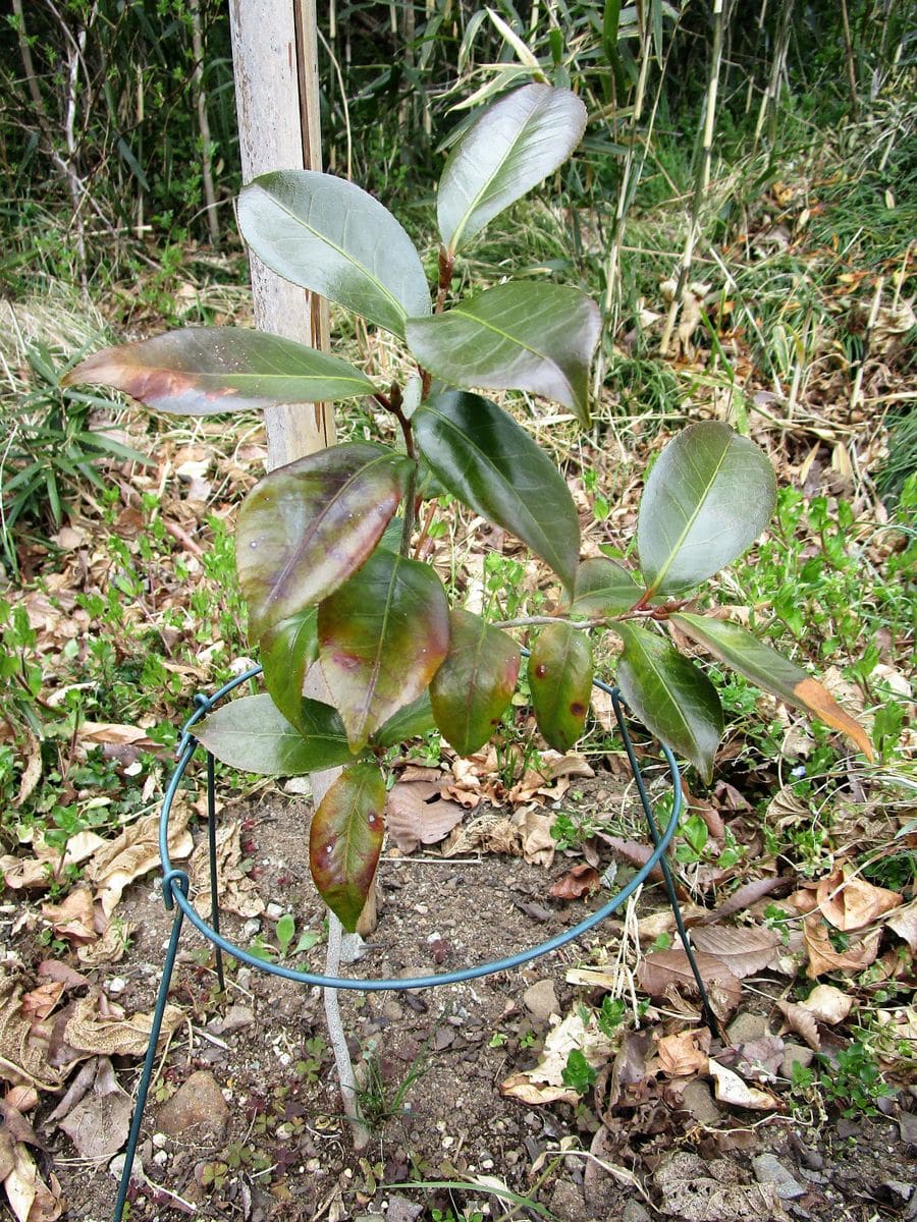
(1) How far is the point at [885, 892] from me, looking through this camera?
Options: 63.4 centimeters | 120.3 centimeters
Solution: 63.4 centimeters
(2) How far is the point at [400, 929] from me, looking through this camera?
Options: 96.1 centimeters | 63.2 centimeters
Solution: 63.2 centimeters
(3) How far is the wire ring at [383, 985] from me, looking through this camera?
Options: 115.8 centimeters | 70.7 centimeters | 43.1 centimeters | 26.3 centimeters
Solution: 43.1 centimeters
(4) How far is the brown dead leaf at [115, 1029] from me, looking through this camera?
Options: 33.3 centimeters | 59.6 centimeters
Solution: 59.6 centimeters
